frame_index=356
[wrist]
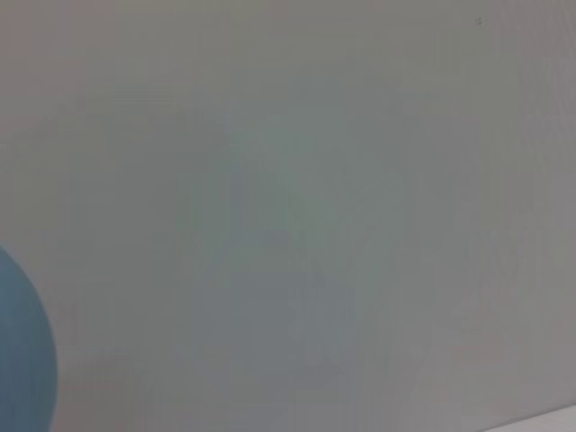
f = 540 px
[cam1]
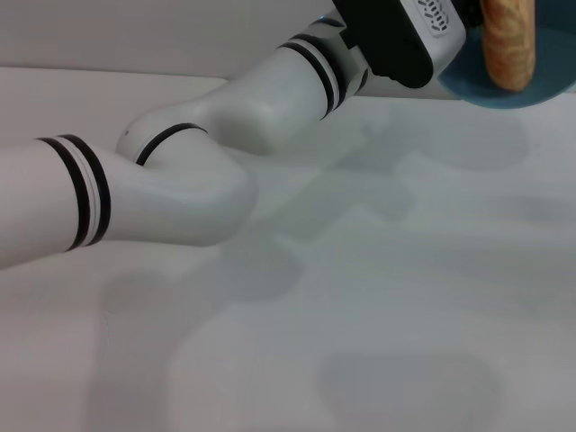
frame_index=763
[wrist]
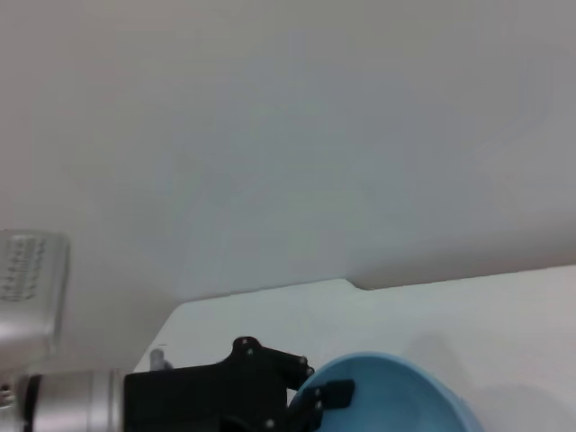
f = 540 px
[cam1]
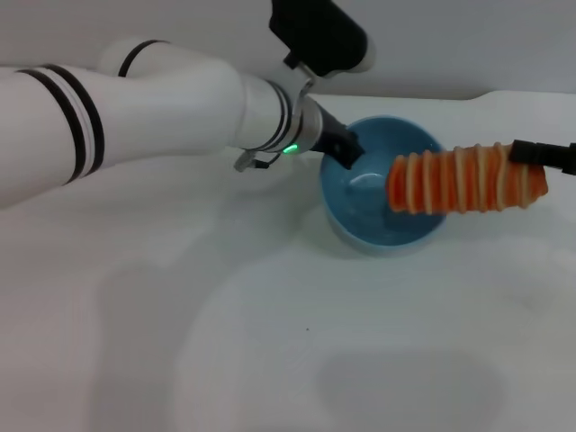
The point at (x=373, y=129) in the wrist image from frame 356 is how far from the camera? About 34 cm
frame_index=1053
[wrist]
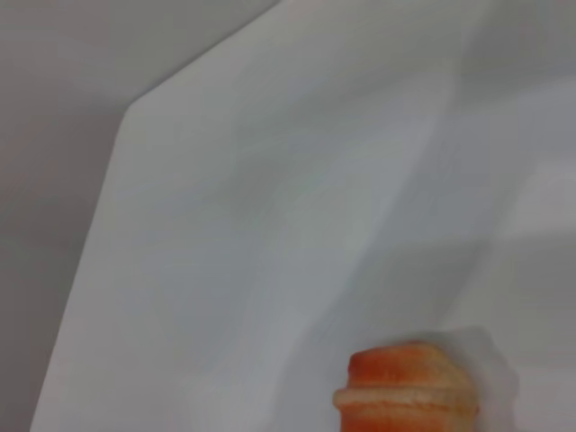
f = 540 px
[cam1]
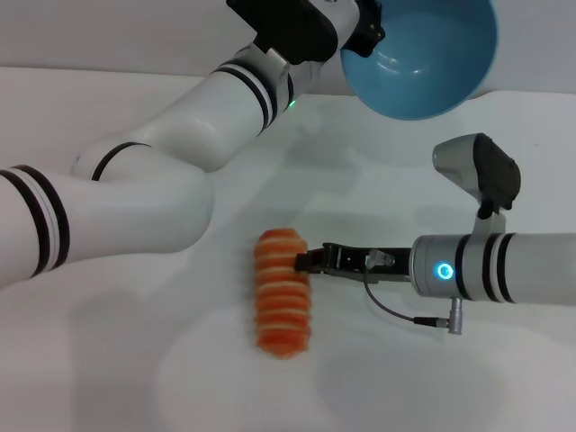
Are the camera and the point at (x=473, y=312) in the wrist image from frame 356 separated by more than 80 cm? No
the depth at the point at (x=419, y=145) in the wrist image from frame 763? About 44 cm
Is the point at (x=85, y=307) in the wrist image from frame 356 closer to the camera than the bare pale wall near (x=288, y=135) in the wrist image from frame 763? Yes
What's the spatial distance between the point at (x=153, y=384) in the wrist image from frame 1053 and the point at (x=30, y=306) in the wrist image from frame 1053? About 87 cm
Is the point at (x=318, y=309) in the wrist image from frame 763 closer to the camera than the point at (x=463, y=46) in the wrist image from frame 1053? No
